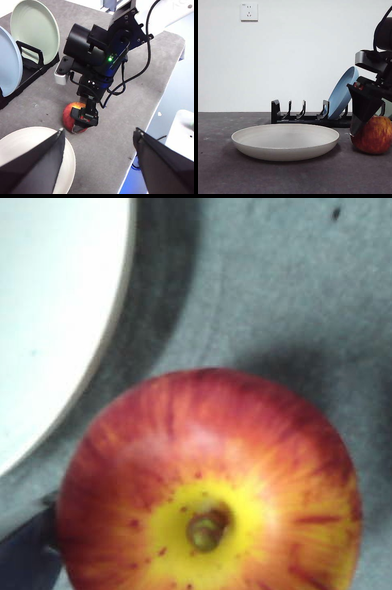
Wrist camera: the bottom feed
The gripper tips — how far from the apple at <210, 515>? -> 0.036 meters
